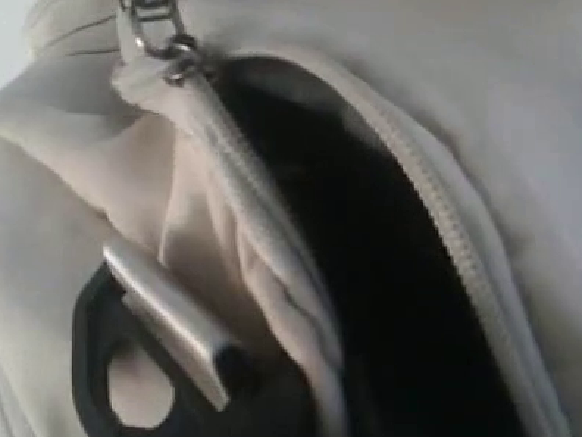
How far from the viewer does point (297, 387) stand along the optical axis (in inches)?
3.96

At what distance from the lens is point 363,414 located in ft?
0.31

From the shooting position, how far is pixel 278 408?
95mm

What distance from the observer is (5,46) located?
0.46 metres

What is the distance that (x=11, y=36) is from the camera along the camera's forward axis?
45.6 cm

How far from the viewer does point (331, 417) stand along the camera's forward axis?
0.09 metres
